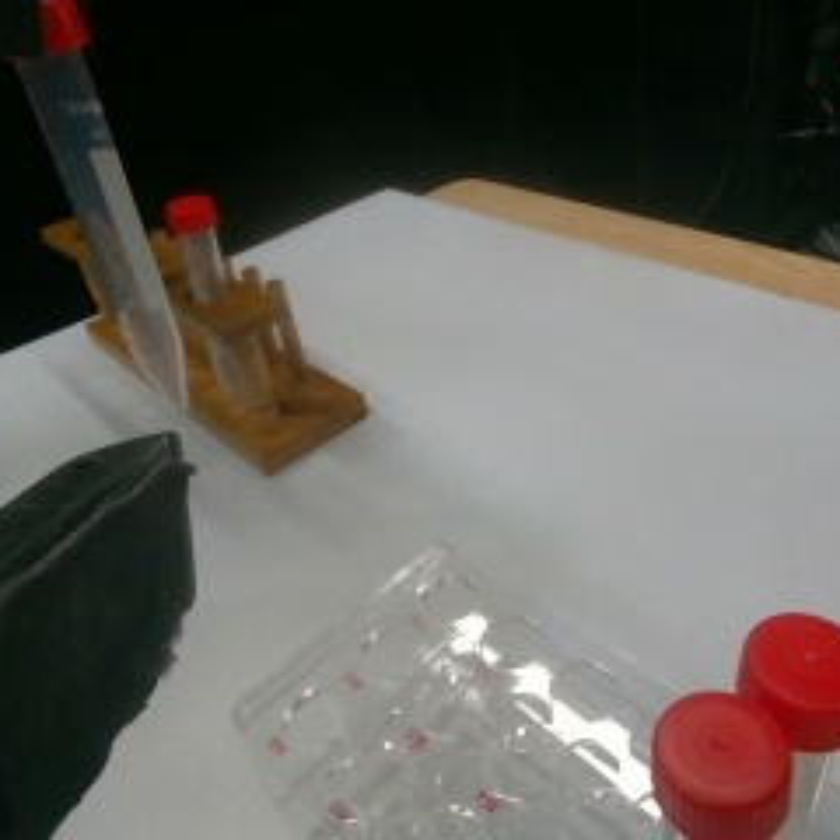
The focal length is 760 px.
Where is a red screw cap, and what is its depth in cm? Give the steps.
Pixel: (722, 754)
Endpoints: (652, 766), (789, 766)
Span in pixels = 789 - 652 = 137 px
Physical span ≈ 2.0 cm
Depth = focal length × physical span / span in pixels = 760 × 2.0 / 137 = 11.1 cm
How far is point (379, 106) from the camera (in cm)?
141.7
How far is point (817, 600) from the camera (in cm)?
28.6
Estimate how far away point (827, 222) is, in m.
1.944
